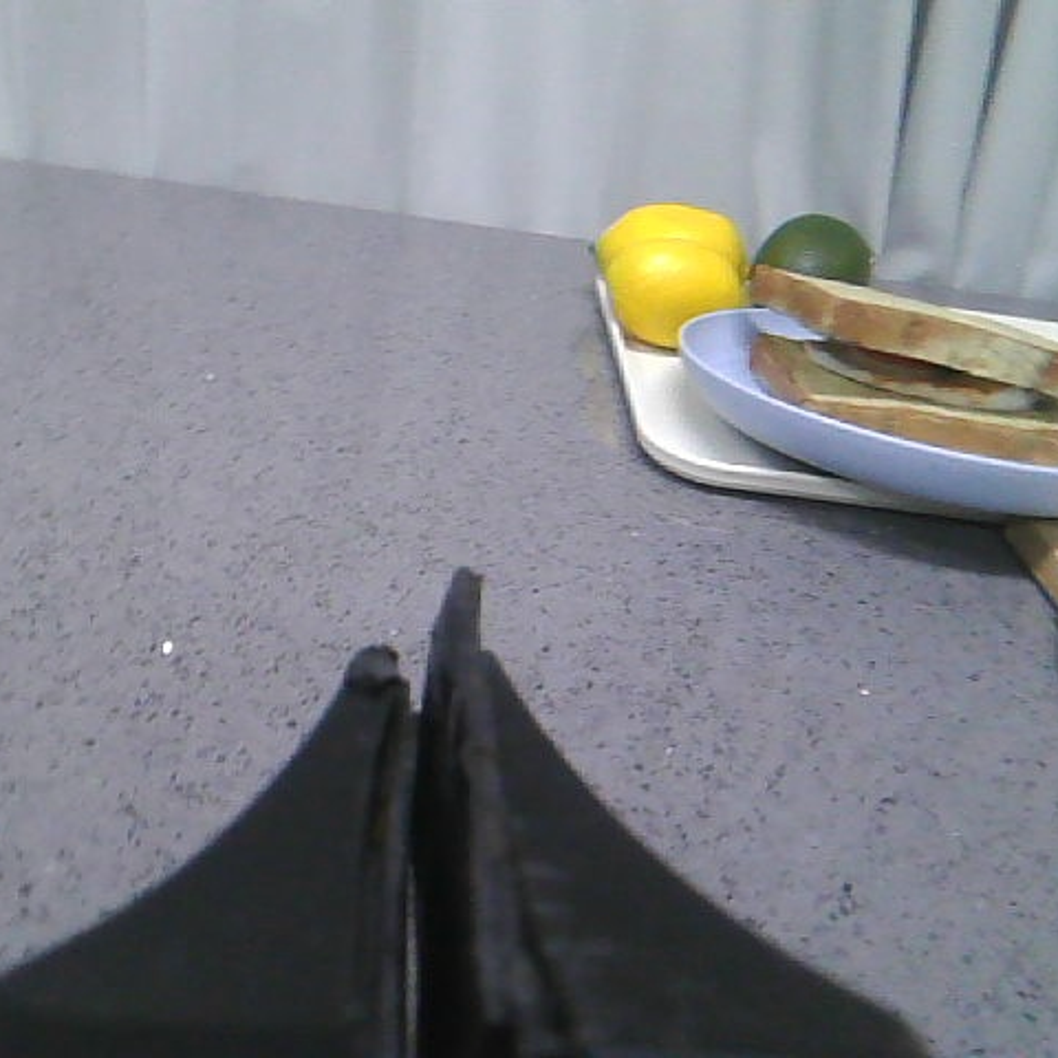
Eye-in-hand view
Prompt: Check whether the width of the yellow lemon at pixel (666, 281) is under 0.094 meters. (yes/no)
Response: Yes

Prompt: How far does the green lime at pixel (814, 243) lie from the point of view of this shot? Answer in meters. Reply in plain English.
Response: The green lime at pixel (814, 243) is at a depth of 0.622 meters.

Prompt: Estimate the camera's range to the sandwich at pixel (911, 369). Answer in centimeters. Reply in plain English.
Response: Looking through the camera, the sandwich at pixel (911, 369) is about 49.5 centimeters away.

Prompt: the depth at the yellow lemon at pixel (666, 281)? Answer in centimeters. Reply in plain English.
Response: The yellow lemon at pixel (666, 281) lies at roughly 57.3 centimeters from the camera.

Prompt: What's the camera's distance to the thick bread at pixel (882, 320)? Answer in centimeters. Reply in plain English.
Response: The camera sees the thick bread at pixel (882, 320) at a depth of 45.6 centimeters.

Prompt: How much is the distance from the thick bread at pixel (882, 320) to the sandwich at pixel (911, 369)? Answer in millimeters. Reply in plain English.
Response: The distance of the thick bread at pixel (882, 320) from the sandwich at pixel (911, 369) is about 51 millimeters.

